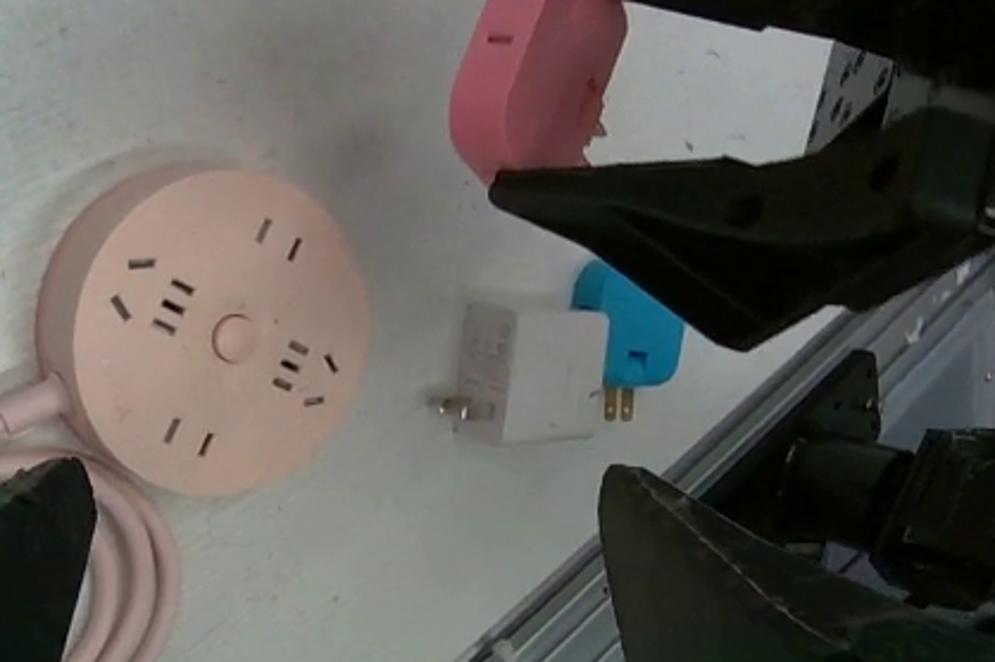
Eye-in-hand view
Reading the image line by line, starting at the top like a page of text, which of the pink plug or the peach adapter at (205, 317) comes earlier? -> the pink plug
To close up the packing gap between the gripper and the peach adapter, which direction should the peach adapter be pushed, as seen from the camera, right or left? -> right
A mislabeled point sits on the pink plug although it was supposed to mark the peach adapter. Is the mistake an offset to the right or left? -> right
